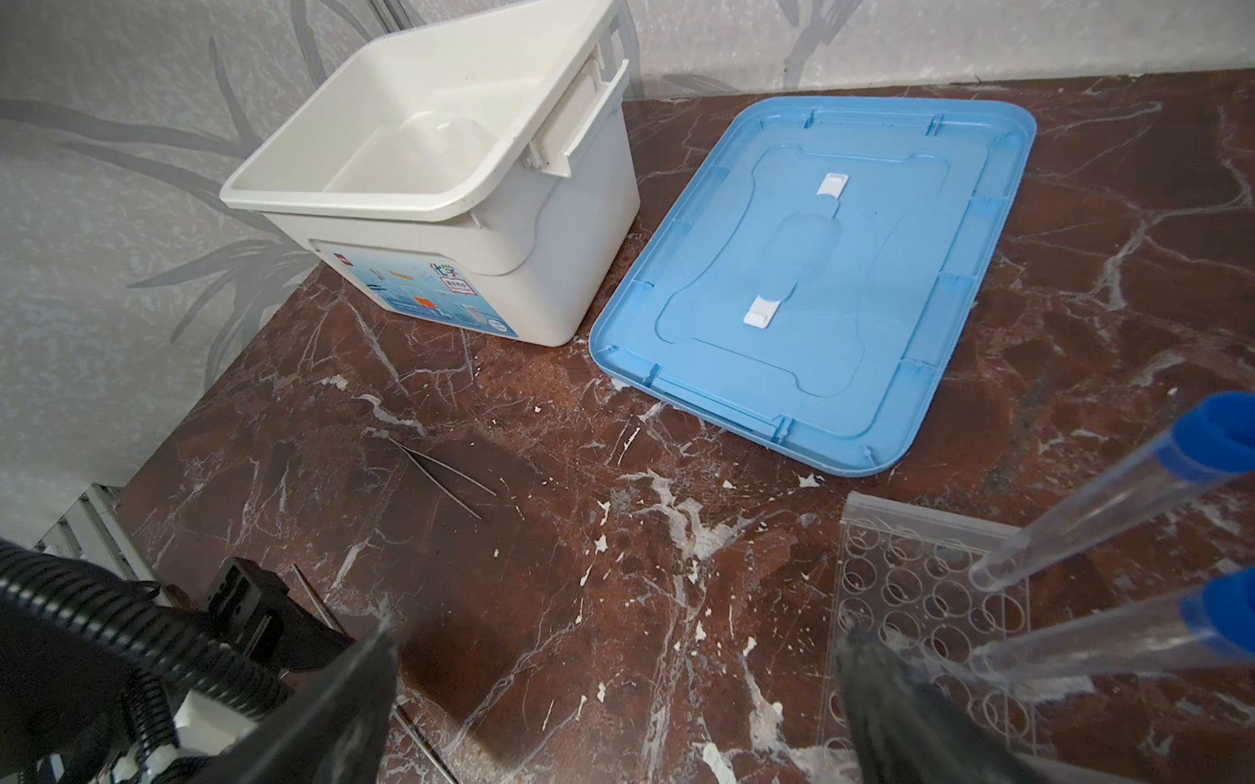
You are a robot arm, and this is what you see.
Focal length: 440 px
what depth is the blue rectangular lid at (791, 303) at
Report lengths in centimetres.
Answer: about 34.5 centimetres
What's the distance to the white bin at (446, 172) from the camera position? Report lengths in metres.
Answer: about 0.538 metres
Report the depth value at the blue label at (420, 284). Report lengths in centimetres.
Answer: about 39.0 centimetres
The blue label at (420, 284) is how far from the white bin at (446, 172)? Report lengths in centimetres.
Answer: about 22.2 centimetres
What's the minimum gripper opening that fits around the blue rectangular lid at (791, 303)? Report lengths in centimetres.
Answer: about 25.8 centimetres
